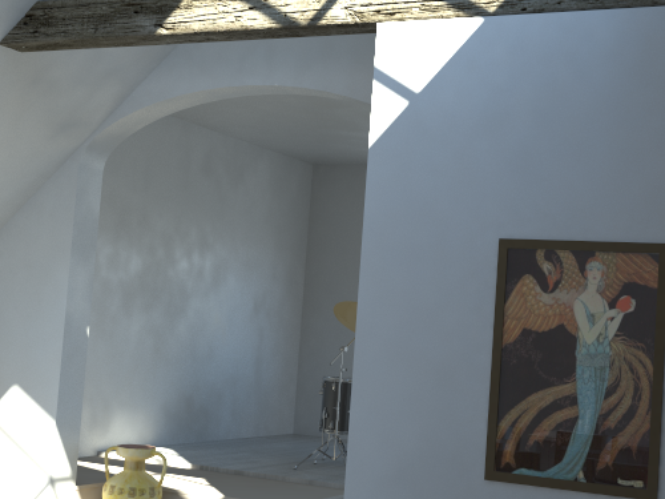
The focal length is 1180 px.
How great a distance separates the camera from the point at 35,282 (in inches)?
313

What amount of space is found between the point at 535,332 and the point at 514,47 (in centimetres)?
126

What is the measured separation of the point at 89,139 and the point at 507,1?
3546 millimetres

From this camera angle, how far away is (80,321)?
796 cm

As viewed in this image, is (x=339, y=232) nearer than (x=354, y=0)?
No

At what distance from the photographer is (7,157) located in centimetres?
753

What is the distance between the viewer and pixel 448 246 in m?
5.28

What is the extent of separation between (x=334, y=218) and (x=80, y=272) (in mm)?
5186

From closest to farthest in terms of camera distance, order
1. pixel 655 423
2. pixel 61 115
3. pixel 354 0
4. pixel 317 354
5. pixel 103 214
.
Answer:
1. pixel 655 423
2. pixel 354 0
3. pixel 61 115
4. pixel 103 214
5. pixel 317 354

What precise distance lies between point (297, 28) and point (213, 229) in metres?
5.60

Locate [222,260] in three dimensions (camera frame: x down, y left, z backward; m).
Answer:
(0.10, 1.06, -11.41)

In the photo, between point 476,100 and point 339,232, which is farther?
point 339,232

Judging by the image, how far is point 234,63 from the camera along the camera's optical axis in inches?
292

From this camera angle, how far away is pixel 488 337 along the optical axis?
515 cm

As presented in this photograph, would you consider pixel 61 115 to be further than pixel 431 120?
Yes

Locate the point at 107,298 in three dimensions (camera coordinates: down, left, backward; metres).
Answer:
(0.41, 1.88, -9.84)

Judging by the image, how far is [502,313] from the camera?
5124 millimetres

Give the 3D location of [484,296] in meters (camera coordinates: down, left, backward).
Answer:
(0.20, -0.67, -5.18)

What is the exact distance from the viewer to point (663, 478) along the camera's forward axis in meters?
4.76

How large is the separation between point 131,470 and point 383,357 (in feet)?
10.5

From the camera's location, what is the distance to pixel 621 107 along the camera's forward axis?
4.98 meters

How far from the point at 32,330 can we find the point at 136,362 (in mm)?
2363

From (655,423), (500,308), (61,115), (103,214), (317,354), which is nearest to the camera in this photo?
(655,423)
